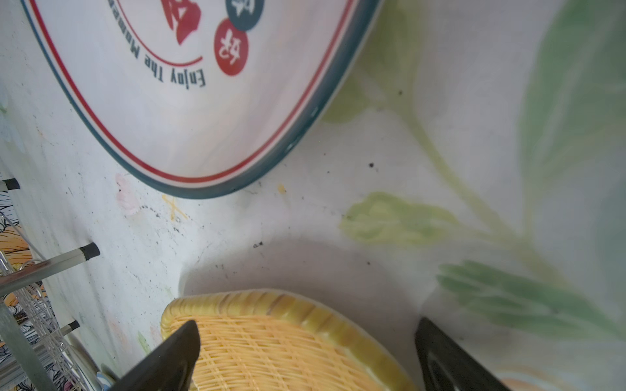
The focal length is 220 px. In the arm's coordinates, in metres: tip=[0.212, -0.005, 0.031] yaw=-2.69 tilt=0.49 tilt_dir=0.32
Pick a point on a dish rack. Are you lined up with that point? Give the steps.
Dish rack: pixel (51, 264)
Spot straight below the gripper: (308, 329)
Offset right in the picture ≈ -0.298 m
Offset up in the picture ≈ -0.064 m, ignoring height (the point only appears above the landing spot because of the viewpoint)
Picture right, in the arm's axes = (cos(yaw), sin(yaw)) = (cos(-2.69), sin(-2.69)) = (-0.900, -0.436)
Picture up, in the arm's axes = (-sin(yaw), cos(yaw)) = (0.436, -0.900)
Move = offset right × picture right + offset up × picture up = -0.298 × (-0.900, -0.436) + (-0.064) × (0.436, -0.900) = (0.240, 0.188) m
New position = tip + move = (0.212, -0.005) + (0.240, 0.188) = (0.452, 0.183) m
Length of the move = √(0.240² + 0.188²) = 0.305 m
Lined up (within 0.02 m)? 0.305 ≥ 0.02, so no
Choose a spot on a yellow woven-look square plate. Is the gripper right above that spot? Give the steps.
Yellow woven-look square plate: pixel (270, 338)
Spot straight below the gripper: (308, 329)
Offset right in the picture ≈ -0.021 m
Offset up in the picture ≈ -0.019 m
Picture right, in the arm's axes = (cos(yaw), sin(yaw)) = (cos(-2.69), sin(-2.69)) = (-0.900, -0.436)
Picture up, in the arm's axes = (-sin(yaw), cos(yaw)) = (0.436, -0.900)
Move = offset right × picture right + offset up × picture up = -0.021 × (-0.900, -0.436) + (-0.019) × (0.436, -0.900) = (0.011, 0.026) m
New position = tip + move = (0.212, -0.005) + (0.011, 0.026) = (0.223, 0.021) m
Length of the move = √(0.011² + 0.026²) = 0.028 m
Lined up (within 0.02 m)? 0.028 ≥ 0.02, so no
